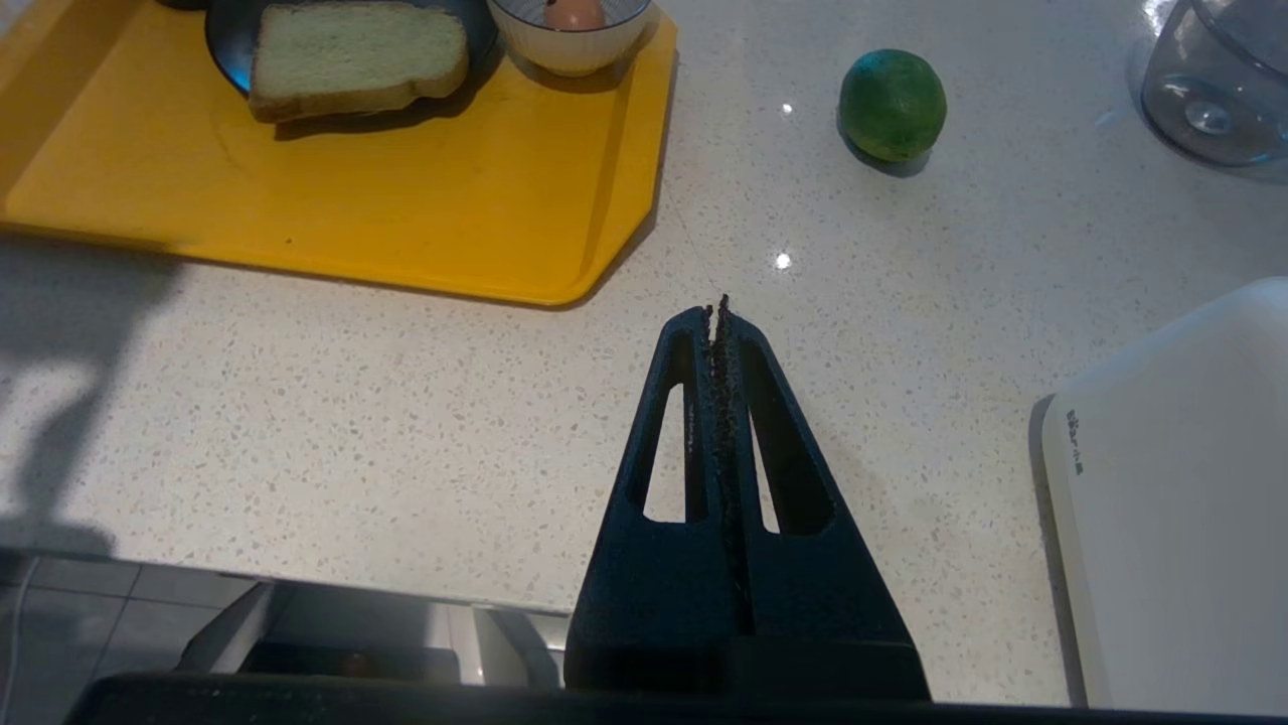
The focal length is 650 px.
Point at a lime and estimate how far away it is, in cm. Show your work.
Position in the image: (892, 112)
Edges: (882, 159), (903, 51)
Size in the image = √((903 − 882)² + (159 − 51)²) = 110 px
Actual size ≈ 6.8 cm
Distance from the camera = focal length × actual size ÷ size in the image = 650 × 6.8 ÷ 110 = 40.2 cm
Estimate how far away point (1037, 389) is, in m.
0.39
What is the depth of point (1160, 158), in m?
0.49
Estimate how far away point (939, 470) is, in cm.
36.4
